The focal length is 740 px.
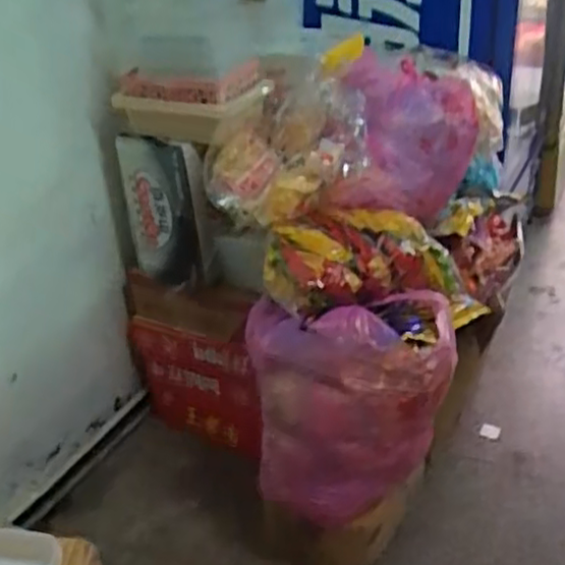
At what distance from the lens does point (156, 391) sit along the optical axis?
5.944 ft

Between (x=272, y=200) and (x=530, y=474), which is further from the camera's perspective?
(x=530, y=474)

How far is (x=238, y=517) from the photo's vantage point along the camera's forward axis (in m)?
1.66

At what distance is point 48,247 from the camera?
1.53 m

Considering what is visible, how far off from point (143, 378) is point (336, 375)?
747 millimetres

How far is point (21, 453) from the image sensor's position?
5.161ft

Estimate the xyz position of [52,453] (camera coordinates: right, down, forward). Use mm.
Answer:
(-497, 369, 1596)

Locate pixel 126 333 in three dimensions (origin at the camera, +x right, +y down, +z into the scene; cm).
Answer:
(-36.0, 11.8, 171.3)

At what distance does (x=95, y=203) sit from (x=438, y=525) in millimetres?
1019

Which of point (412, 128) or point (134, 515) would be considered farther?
point (134, 515)

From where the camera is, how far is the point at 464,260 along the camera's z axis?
5.237 ft

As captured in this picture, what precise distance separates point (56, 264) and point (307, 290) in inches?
24.10

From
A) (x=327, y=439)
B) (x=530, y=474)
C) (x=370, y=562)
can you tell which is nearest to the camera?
(x=327, y=439)

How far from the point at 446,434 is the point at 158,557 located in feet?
2.39

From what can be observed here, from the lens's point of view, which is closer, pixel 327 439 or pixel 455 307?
pixel 327 439

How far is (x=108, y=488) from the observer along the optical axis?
1.92 meters

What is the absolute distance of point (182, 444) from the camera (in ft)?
6.11

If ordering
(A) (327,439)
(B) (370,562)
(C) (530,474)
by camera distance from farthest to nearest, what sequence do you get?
(C) (530,474) → (B) (370,562) → (A) (327,439)

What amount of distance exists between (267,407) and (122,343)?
1.737 feet

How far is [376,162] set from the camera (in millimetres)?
1297

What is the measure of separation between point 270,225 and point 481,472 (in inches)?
33.51

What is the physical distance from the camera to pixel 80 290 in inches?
61.35

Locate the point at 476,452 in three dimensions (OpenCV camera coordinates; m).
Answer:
(0.464, 0.406, 1.748)
